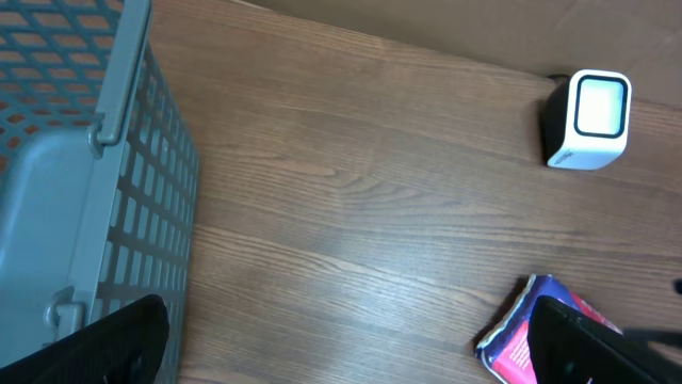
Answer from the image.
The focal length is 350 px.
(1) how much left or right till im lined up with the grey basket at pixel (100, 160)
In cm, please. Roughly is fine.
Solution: left 15 centimetres
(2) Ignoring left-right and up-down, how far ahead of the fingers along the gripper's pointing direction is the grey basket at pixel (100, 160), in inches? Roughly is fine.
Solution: 5 inches
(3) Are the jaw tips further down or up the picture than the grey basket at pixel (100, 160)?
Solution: down
